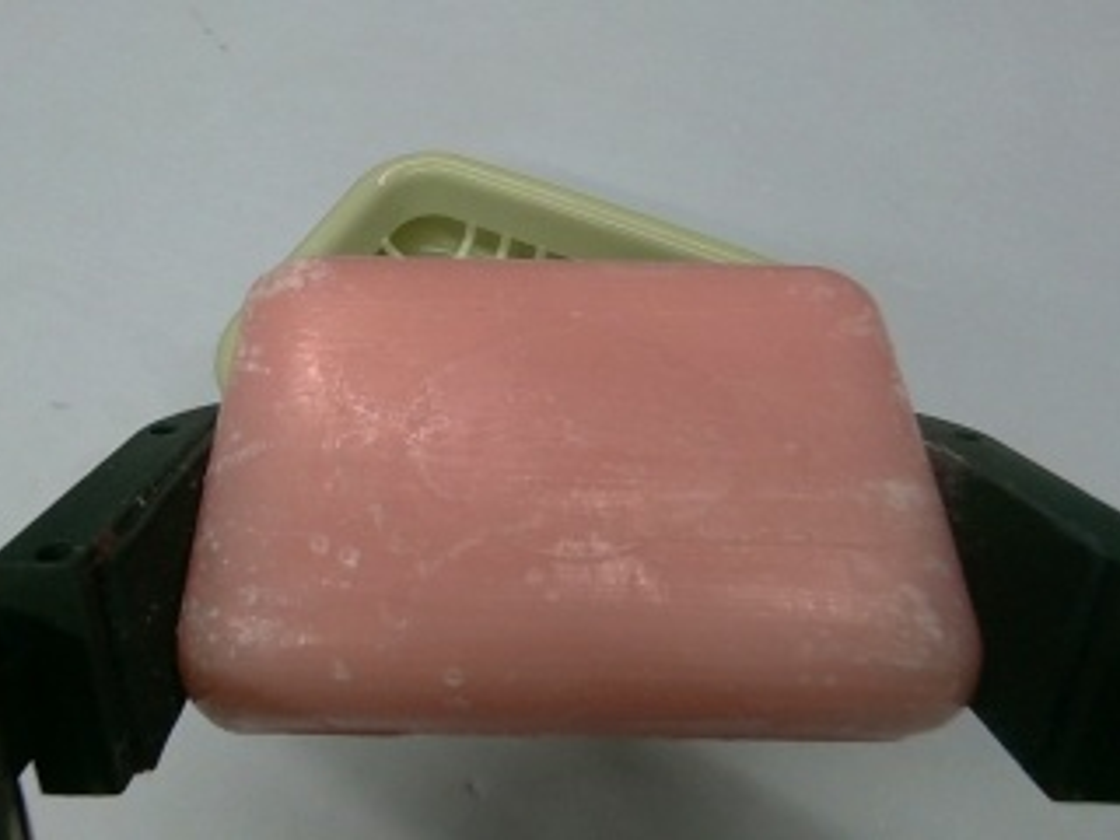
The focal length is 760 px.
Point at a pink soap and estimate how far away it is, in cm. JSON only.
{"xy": [575, 523], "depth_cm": 7.2}
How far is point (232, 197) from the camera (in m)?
0.234
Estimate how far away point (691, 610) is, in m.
0.068
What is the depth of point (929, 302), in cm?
19.2
